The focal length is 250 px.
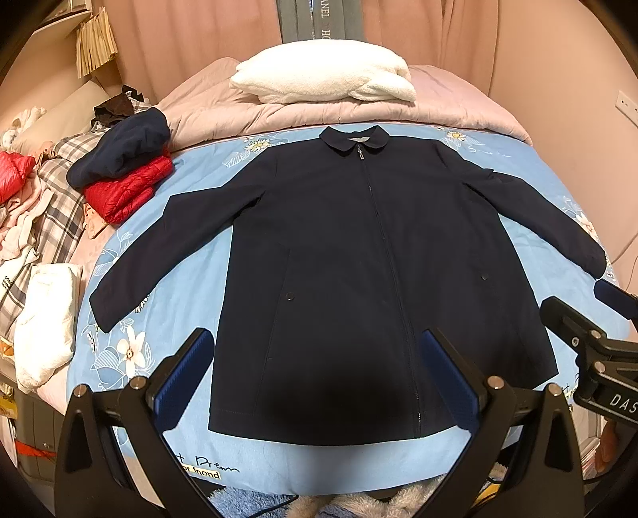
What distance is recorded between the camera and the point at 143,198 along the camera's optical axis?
474mm

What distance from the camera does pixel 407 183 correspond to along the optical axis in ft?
1.412

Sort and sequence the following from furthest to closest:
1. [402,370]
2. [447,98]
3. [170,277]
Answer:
[447,98] > [170,277] > [402,370]

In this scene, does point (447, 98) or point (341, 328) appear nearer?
point (341, 328)

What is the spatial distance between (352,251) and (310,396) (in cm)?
20.9

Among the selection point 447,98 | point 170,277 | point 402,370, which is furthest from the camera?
point 447,98

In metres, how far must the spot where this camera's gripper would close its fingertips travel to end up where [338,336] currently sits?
0.169

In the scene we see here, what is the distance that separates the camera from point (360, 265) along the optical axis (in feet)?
1.126

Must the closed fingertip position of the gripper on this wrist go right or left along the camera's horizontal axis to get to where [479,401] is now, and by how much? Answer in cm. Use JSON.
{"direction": "right", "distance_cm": 5.4}

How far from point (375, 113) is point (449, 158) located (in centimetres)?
24.4

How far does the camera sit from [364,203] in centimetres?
40.9

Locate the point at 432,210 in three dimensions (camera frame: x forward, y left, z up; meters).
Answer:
(0.388, -0.198, 0.091)

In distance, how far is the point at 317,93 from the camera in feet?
1.738

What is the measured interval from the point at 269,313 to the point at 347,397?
0.146 metres

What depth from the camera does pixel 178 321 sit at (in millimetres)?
320

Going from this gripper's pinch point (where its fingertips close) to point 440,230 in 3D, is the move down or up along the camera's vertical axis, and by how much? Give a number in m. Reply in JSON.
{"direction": "up", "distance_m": 0.089}

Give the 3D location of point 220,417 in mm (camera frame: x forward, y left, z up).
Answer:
(236, 119, -187)

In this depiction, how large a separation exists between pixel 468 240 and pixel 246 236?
1.208ft

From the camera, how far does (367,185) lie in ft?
1.430

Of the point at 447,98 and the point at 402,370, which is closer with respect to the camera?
the point at 402,370

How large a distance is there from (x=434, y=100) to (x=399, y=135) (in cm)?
20.7

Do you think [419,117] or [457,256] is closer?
[457,256]

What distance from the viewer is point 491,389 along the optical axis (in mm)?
61

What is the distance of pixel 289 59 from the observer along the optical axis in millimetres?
490

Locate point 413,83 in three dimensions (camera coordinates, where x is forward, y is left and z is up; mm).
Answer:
(617, -321, 610)

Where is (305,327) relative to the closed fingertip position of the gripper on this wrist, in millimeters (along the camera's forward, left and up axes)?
(168, 17, -45)

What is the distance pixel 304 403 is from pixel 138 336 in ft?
0.940
